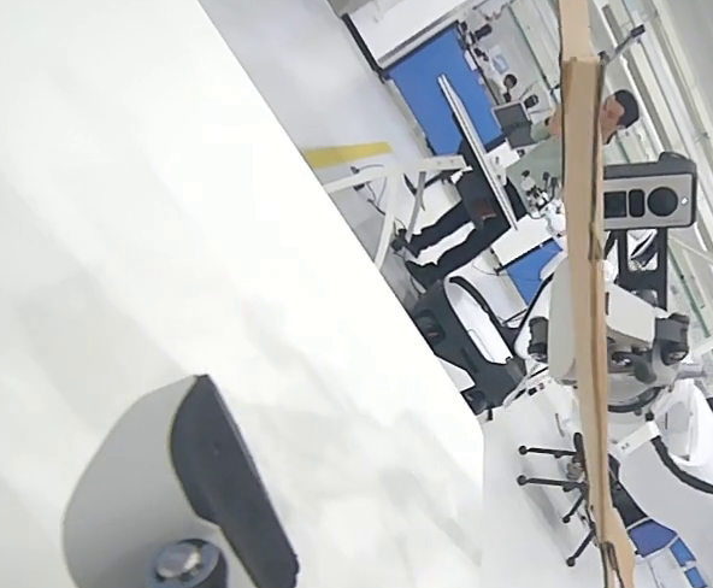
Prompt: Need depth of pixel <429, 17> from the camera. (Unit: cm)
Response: 487.5 cm

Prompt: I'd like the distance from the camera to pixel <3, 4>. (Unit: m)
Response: 0.364 m

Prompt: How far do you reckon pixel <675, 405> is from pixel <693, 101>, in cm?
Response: 588.8 cm

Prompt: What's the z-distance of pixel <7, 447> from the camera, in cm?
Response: 21.1 cm

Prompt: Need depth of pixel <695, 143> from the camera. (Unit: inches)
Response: 207.3 in

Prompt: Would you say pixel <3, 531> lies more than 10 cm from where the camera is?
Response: yes

